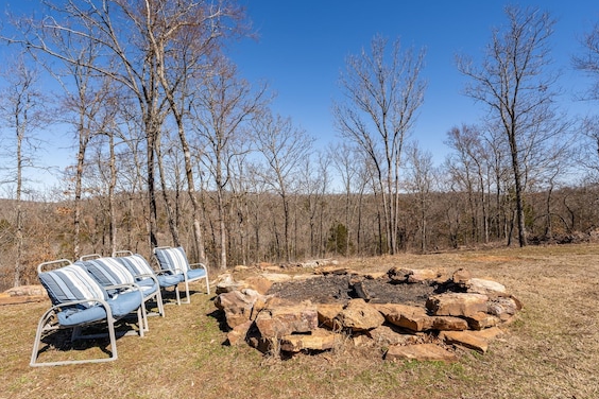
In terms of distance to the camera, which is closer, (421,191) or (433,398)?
(433,398)

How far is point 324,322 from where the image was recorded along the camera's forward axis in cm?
292

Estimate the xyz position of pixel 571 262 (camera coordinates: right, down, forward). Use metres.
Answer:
(5.57, 1.31, 6.23)

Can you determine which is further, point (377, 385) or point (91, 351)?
point (91, 351)

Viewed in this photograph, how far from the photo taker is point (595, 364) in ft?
7.84

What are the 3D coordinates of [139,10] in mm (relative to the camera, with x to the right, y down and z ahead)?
(-3984, -4692, 7221)

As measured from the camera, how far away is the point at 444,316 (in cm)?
297

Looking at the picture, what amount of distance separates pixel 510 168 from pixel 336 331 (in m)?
16.2

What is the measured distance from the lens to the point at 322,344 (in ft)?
8.66

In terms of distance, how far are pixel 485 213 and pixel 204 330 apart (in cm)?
2257

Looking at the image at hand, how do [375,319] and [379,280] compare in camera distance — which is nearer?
[375,319]

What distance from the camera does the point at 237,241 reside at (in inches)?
835

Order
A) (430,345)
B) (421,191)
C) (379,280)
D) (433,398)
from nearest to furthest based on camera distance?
(433,398)
(430,345)
(379,280)
(421,191)

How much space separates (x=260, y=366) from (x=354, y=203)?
21.6 meters

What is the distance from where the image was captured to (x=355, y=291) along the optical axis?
13.1 ft

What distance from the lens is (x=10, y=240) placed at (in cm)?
1077

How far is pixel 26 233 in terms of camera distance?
11.5 meters

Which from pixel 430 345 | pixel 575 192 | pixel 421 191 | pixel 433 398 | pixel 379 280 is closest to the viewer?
pixel 433 398

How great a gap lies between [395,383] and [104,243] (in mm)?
17088

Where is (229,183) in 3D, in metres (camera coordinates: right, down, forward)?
(-3.57, -0.81, 14.79)

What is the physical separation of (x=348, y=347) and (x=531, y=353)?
155 centimetres

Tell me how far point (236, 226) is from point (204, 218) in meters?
2.21

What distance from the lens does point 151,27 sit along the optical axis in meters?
7.32
